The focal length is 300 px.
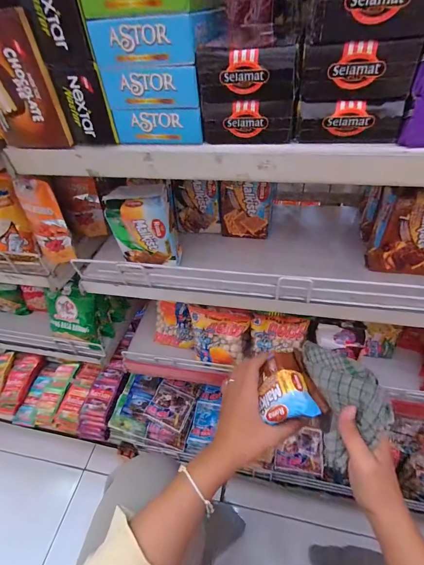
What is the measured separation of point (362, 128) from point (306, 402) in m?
0.283

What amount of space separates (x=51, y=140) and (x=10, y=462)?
1.181 meters

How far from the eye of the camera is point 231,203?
0.468 meters

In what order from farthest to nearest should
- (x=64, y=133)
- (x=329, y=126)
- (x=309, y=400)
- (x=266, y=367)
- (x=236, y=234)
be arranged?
1. (x=236, y=234)
2. (x=266, y=367)
3. (x=309, y=400)
4. (x=64, y=133)
5. (x=329, y=126)

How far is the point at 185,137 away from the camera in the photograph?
28.2 cm

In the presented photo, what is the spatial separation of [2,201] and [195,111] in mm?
375

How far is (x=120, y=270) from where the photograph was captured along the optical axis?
1.401 ft

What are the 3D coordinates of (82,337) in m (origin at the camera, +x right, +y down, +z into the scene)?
(-0.276, 0.117, 0.636)

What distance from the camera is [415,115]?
0.232m

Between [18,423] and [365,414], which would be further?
[18,423]

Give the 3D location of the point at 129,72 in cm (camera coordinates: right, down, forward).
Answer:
(-7.0, -17.9, 25.2)

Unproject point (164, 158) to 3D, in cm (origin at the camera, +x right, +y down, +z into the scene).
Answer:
(-4.8, -12.5, 29.9)

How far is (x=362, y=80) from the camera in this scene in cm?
22.5

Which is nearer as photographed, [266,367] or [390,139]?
[390,139]

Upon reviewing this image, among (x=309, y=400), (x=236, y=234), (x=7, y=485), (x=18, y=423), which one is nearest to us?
(x=309, y=400)

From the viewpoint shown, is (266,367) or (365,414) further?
(266,367)

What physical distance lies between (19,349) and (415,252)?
1.099 m

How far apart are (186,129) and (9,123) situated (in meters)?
0.185

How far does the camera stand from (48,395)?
83.0 centimetres

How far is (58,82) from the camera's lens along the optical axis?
0.883 ft

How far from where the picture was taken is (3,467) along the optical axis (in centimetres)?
101.2

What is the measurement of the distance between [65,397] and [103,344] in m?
0.279

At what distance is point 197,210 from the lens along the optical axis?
1.626ft
